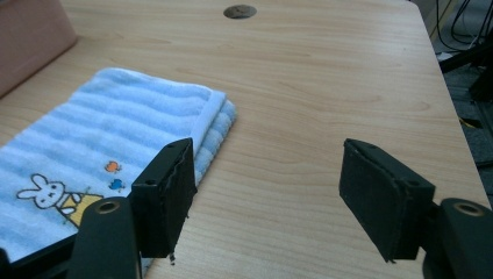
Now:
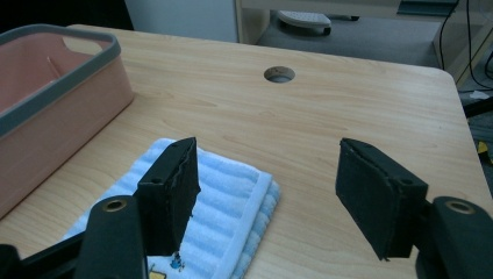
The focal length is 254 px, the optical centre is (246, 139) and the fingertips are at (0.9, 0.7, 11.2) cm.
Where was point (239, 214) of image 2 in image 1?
[189, 132]
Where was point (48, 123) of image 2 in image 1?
out of view
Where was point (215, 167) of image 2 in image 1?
[164, 92]
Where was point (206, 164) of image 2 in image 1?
[154, 89]
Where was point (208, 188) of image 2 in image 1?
[156, 113]
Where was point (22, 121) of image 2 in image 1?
out of view
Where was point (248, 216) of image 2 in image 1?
[197, 133]
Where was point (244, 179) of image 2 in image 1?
[194, 98]
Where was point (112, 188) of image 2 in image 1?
[42, 119]
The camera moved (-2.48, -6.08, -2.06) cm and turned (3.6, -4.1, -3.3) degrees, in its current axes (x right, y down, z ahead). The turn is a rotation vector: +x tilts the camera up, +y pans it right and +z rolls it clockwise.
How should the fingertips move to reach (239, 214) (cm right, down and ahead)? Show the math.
In image 1: (189, 132)
Lens distortion: small
Corrected for the turn = (189, 132) rotated by (-3.6, 4.1, 3.3) degrees = (208, 145)
Disparity in y = 145 - 214 = -69 px
Pixels from centre = 145 - 139 = 6 px
Depth = (focal length * move down - pixels from centre * move ahead) / disparity = (254 * (-6.08) - 6 * (-2.06)) / (-69) = (-1544.32 - (-12.36)) / (-69) = -1531.96 / (-69) = 22.2 cm
Right of the camera = (x - centre x) * depth / focal length = (239 - 246) * 22.2 / 254 = -0.6 cm
Down from the camera = (y - centre y) * depth / focal length = (214 - 139) * 22.2 / 254 = 6.6 cm
Offset = (right, down, depth) - fingertips = (-0.6, 6.6, 22.2) - (0.9, 0.7, 11.2) = (-1.5, 5.9, 11.0) cm
Between the fingers? no
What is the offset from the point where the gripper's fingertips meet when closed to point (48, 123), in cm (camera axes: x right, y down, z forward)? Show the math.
In image 1: out of view, so can't triangulate
Depth ≈ 26.1 cm
Right of the camera ≈ -20.6 cm
Down from the camera ≈ -1.6 cm
Offset = (right, down, depth) - fingertips = (-20.6, -1.6, 26.1) - (0.9, 0.7, 11.2) = (-21.5, -2.3, 14.9) cm
Between the fingers? no
